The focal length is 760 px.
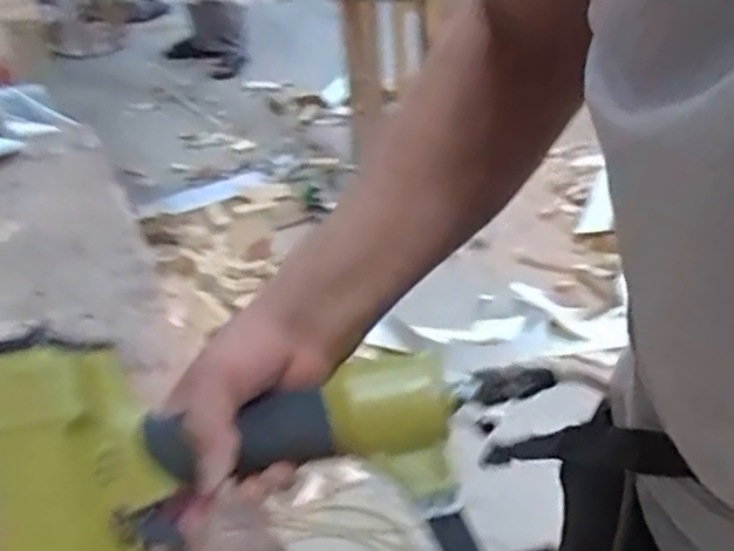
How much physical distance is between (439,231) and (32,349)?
23.7 cm

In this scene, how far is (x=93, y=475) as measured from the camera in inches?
16.17

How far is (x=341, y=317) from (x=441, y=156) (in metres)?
0.109

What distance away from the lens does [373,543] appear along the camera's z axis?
133.0cm

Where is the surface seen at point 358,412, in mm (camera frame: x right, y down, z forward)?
(-5, 77, 420)

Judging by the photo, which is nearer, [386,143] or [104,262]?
[386,143]

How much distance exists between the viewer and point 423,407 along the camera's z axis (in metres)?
0.420

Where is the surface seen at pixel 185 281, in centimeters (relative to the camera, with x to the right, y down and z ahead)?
(-37.7, 2.0, 162.1)

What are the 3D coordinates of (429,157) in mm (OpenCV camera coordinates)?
(36, -65, 446)

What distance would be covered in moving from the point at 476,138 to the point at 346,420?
177mm

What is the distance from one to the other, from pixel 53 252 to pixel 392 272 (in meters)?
0.467

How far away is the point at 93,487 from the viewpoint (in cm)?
41.1

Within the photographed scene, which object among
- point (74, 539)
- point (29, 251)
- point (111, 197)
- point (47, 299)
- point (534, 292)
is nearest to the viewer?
point (74, 539)

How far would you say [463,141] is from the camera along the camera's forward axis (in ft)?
1.465

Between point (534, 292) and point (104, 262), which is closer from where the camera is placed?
point (104, 262)

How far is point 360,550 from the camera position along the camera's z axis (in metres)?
1.316

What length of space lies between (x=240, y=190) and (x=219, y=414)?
6.664 ft

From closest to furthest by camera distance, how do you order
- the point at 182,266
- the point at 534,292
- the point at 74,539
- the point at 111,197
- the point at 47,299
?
the point at 74,539 → the point at 47,299 → the point at 111,197 → the point at 182,266 → the point at 534,292

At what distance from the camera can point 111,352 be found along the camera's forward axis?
0.444m

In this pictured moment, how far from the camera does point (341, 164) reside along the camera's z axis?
8.275 feet

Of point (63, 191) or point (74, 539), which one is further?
point (63, 191)

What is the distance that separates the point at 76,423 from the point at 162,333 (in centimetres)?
30.2

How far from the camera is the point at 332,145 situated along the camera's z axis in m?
2.605
